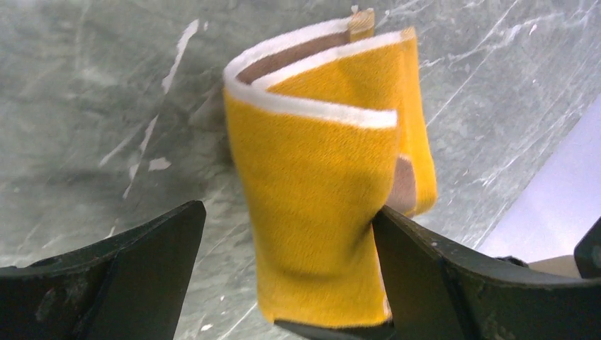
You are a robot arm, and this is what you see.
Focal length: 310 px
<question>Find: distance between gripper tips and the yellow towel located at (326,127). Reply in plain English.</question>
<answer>The yellow towel lies roughly 0.053 metres from the fingertips.</answer>
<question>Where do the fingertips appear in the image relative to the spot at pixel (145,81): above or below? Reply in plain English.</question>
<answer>The fingertips appear below the spot at pixel (145,81) in the image.</answer>
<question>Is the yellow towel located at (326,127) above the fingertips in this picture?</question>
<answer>Yes.</answer>
